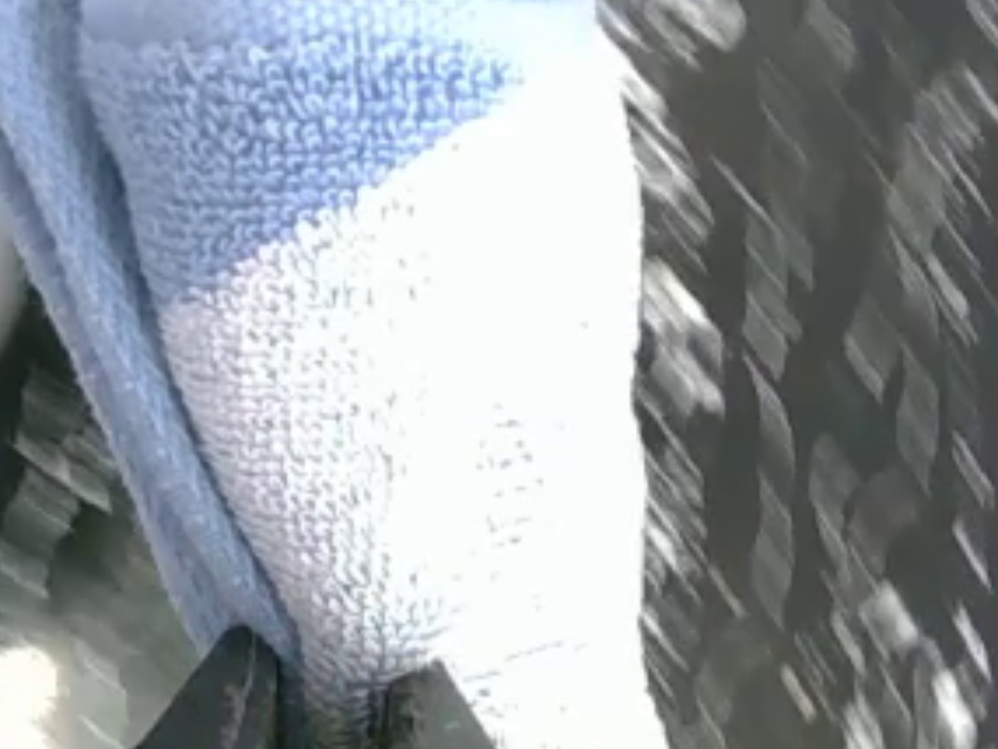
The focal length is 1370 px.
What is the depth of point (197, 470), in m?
0.13
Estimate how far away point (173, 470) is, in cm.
13.0
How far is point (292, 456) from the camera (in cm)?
12.3
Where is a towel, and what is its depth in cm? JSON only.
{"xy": [274, 89], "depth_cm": 11.2}
